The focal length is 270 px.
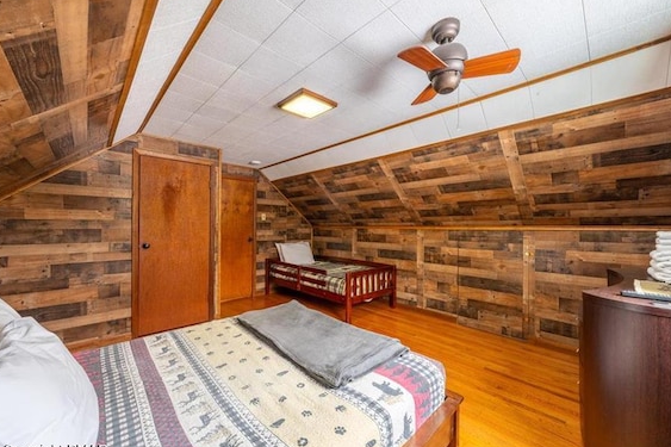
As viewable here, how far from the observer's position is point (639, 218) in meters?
2.46

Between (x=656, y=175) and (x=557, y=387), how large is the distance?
6.05 feet

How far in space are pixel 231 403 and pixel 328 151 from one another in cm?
296

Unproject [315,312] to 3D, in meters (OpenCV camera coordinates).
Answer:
(-0.17, 0.73, 2.25)

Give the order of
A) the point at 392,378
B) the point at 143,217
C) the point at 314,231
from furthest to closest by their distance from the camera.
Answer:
the point at 314,231, the point at 143,217, the point at 392,378

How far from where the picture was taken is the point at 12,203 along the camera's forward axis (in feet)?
8.09

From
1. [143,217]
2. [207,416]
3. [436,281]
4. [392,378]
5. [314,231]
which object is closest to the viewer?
[207,416]

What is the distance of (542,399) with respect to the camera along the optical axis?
206 cm

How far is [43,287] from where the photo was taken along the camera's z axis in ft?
8.53

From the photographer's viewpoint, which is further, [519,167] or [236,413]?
[519,167]

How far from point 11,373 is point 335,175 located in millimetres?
3558

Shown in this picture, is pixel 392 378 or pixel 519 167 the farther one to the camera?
pixel 519 167

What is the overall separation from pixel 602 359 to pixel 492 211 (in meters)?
2.14

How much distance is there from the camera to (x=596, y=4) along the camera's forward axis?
1.28 metres

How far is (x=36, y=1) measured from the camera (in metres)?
0.73

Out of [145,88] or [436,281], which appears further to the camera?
[436,281]

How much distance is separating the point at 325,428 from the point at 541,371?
2363 mm

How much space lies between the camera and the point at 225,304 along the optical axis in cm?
432

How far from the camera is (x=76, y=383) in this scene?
104 cm

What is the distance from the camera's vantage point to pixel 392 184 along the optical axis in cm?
359

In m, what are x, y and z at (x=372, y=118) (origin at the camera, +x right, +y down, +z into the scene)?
(0.36, -1.02, 2.61)

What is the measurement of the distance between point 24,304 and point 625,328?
4.36 meters

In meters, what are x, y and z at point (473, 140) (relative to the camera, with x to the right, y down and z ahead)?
(1.33, -0.81, 2.61)
